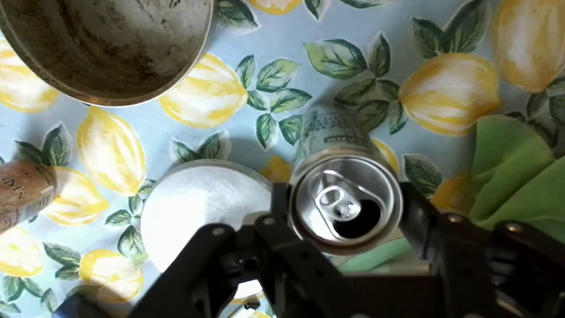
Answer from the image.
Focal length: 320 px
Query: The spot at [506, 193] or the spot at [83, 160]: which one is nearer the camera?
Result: the spot at [506, 193]
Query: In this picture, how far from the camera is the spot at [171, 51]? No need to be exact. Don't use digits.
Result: two hundred eighty-two millimetres
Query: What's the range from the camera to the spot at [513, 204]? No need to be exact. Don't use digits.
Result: two hundred sixty-four millimetres
